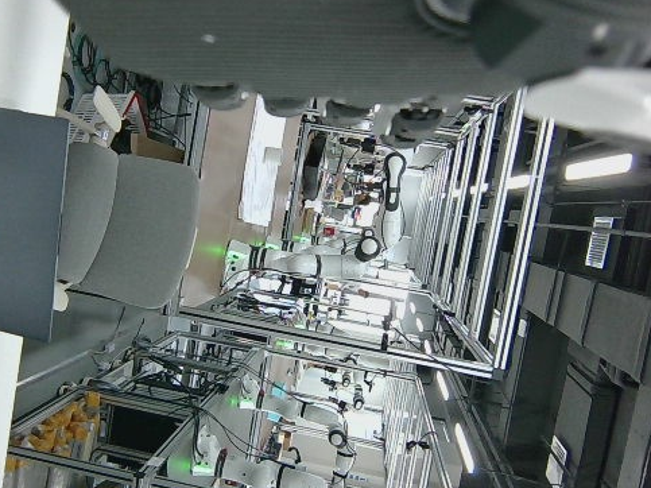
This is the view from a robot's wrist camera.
Pixel (80, 282) lies at roughly 129.1 centimetres from the camera.
In terms of distance to the camera, between pixel (10, 388) and pixel (592, 68) the larger belongs to pixel (10, 388).
Behind pixel (612, 50), at a greater camera distance, sits pixel (565, 120), by 2.9 centimetres.
Measured from the camera, pixel (353, 88) is 11.7 centimetres away.
The distance from the camera to pixel (171, 42) is 10.6 centimetres.
distance from pixel (353, 88) to pixel (565, 120) is roughly 3.9 centimetres
